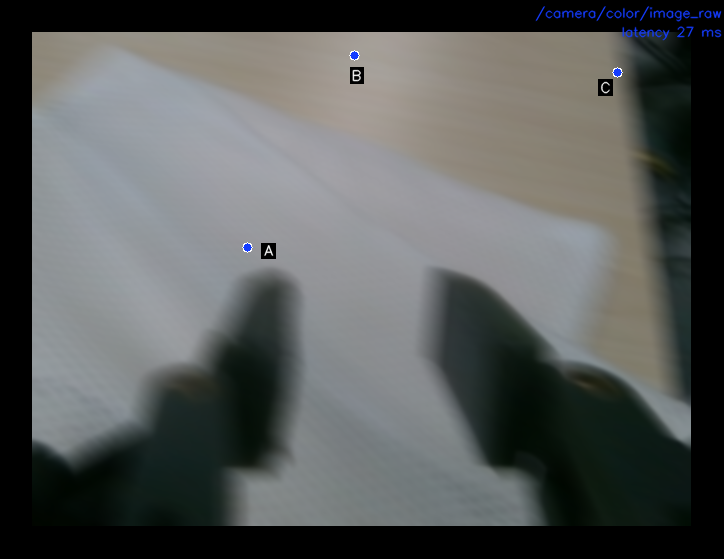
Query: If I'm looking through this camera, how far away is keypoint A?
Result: 0.207 m
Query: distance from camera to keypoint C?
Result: 0.299 m
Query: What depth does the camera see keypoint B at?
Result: 0.284 m
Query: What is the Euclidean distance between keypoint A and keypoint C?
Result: 0.263 m
